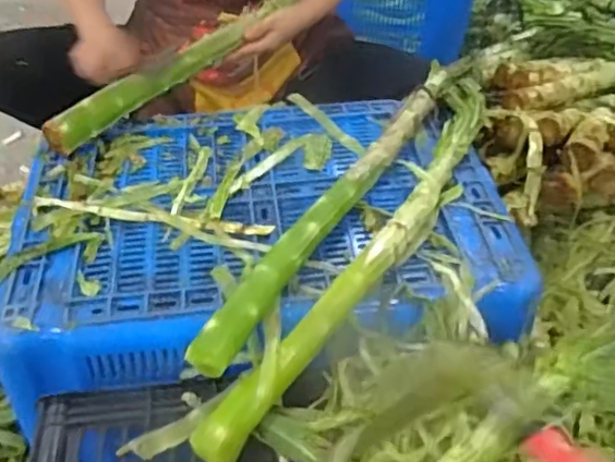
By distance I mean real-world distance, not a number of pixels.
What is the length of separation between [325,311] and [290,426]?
0.368ft

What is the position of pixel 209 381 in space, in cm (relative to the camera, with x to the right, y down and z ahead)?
(-9.5, 14.7, 61.2)

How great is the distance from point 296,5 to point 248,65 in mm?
155

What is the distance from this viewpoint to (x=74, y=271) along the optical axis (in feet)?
2.231

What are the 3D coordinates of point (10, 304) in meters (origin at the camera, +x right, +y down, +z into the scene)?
(-0.304, 0.075, 0.641)

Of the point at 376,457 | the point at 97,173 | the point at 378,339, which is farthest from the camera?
the point at 97,173

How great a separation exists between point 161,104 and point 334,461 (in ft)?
2.492

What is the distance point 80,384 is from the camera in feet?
2.078

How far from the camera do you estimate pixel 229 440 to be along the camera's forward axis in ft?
1.780

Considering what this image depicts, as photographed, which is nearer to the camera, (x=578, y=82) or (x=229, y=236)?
(x=229, y=236)

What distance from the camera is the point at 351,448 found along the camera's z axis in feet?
1.820

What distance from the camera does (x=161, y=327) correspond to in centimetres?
64.3

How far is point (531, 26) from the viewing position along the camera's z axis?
142.6 centimetres

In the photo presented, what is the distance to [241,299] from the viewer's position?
23.70 inches

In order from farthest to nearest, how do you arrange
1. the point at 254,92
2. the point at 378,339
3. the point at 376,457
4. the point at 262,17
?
1. the point at 254,92
2. the point at 262,17
3. the point at 378,339
4. the point at 376,457

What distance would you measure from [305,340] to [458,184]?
30.7cm

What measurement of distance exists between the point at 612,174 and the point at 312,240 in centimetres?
52.9

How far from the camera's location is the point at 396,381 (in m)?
0.590

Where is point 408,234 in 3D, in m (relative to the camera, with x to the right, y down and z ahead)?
(0.109, 0.004, 0.677)

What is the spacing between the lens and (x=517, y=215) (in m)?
0.956

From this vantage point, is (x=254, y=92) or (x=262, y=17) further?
(x=254, y=92)

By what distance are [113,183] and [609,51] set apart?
1053 mm

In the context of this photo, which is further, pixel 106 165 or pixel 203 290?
pixel 106 165
